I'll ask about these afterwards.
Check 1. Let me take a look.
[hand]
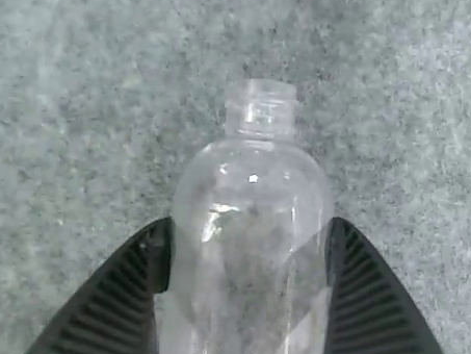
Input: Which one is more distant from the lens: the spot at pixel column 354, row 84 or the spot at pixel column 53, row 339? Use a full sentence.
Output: Between the spot at pixel column 354, row 84 and the spot at pixel column 53, row 339, the object deeper in the scene is the spot at pixel column 354, row 84.
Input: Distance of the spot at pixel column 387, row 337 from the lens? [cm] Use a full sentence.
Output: In camera coordinates, the spot at pixel column 387, row 337 has a depth of 8.9 cm.
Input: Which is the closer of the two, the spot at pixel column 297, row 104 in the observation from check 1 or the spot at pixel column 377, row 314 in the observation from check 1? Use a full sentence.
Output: Comparing how far the spot at pixel column 297, row 104 in the observation from check 1 and the spot at pixel column 377, row 314 in the observation from check 1 are from the camera, the nearer is the spot at pixel column 377, row 314 in the observation from check 1.
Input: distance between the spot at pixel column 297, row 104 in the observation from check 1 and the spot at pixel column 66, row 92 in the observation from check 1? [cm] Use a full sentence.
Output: In the real scene, the spot at pixel column 297, row 104 in the observation from check 1 and the spot at pixel column 66, row 92 in the observation from check 1 are separated by 6.6 cm, point to point.
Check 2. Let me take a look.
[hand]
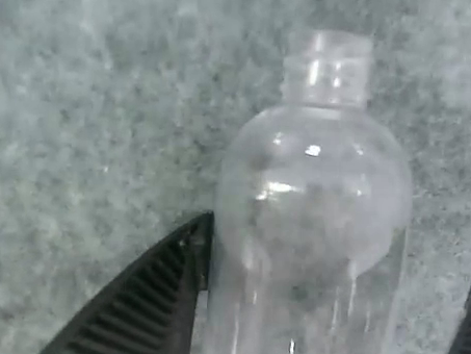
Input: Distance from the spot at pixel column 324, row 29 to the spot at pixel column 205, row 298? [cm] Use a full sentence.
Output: The spot at pixel column 205, row 298 and the spot at pixel column 324, row 29 are 7.8 cm apart.
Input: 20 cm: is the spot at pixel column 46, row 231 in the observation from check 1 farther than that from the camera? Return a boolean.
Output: false
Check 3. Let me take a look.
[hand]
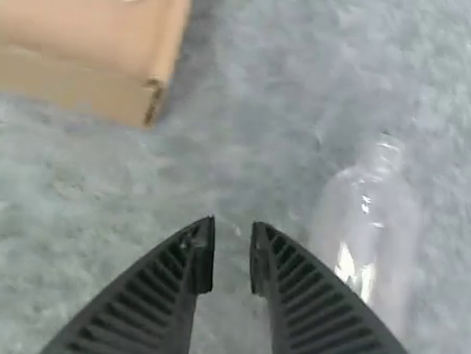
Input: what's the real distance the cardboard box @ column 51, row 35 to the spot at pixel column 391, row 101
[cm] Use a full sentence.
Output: From the cardboard box @ column 51, row 35 to the spot at pixel column 391, row 101 it is 15.7 cm.
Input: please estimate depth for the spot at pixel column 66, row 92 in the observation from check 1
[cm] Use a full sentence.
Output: From the look of it, the spot at pixel column 66, row 92 in the observation from check 1 is 13.1 cm from the camera.
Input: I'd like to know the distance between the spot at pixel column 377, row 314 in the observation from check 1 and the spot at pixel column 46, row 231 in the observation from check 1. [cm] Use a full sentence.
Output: A string stretched from the spot at pixel column 377, row 314 in the observation from check 1 to the spot at pixel column 46, row 231 in the observation from check 1 would measure 8.9 cm.
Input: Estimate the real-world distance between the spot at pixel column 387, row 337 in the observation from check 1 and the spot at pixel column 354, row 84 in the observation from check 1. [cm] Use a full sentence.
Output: The spot at pixel column 387, row 337 in the observation from check 1 and the spot at pixel column 354, row 84 in the observation from check 1 sit about 8.2 cm from each other.
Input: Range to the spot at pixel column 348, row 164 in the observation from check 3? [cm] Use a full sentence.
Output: The spot at pixel column 348, row 164 in the observation from check 3 lies at roughly 21.6 cm from the camera.
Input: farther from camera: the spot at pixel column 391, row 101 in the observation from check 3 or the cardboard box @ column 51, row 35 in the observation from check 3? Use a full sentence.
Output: Of the pair the spot at pixel column 391, row 101 in the observation from check 3 and the cardboard box @ column 51, row 35 in the observation from check 3, the one farther out is the spot at pixel column 391, row 101 in the observation from check 3.
